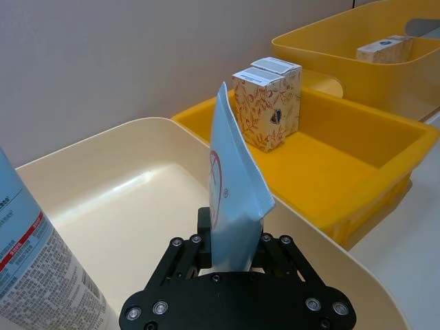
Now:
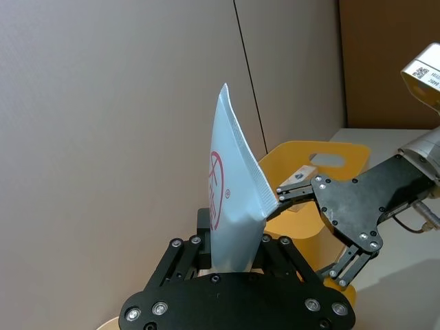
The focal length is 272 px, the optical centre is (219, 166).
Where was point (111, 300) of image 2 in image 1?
[143, 100]
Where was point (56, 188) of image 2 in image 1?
out of view
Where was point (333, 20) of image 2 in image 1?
out of view
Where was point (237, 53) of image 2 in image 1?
out of view
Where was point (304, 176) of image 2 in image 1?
[392, 43]
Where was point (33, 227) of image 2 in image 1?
out of view
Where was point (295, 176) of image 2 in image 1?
[381, 43]
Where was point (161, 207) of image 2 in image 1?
[216, 12]
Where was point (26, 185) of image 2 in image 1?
out of view
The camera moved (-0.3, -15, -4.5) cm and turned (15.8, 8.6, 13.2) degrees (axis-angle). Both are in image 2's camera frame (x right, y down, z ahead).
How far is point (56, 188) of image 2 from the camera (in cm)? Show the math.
In image 1: out of view, so can't triangulate
Depth by eye ≈ 31.1 cm
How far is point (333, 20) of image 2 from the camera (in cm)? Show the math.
In image 1: out of view, so can't triangulate
Depth by eye ≈ 78.3 cm
